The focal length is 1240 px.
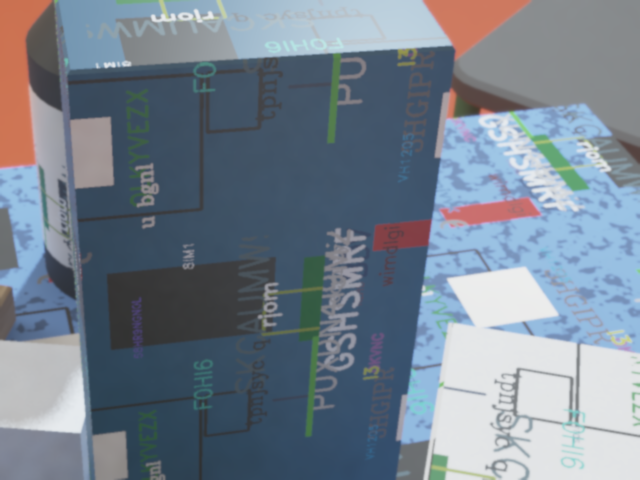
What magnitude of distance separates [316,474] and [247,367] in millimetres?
49

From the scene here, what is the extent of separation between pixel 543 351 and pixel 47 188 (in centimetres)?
28.9

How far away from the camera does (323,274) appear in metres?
0.31

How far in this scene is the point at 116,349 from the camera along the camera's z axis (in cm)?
30.7

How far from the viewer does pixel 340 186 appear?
29.4 centimetres

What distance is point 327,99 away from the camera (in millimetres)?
278

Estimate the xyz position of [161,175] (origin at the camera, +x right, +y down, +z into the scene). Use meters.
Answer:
(-0.036, -0.015, 0.280)

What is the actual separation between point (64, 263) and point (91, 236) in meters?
0.19

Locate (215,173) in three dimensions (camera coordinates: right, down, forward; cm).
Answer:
(-2.4, -1.5, 28.3)

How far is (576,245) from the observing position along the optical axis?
0.53 meters

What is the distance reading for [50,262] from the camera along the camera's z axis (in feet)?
1.58

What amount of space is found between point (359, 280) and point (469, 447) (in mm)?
128

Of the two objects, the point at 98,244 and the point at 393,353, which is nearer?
the point at 98,244

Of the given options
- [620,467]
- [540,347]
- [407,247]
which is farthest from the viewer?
[407,247]

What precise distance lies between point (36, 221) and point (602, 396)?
362 mm

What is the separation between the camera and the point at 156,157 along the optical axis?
0.28m

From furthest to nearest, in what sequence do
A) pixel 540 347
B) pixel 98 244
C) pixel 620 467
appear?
pixel 98 244
pixel 540 347
pixel 620 467

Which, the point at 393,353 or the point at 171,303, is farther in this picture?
the point at 393,353

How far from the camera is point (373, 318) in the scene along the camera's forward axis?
1.055ft

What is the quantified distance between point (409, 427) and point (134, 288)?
0.546ft

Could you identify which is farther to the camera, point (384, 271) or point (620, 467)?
point (384, 271)

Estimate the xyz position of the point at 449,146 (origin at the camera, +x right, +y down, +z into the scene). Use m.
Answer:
(0.061, -0.044, 0.586)

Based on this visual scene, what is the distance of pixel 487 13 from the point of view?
2.40 metres
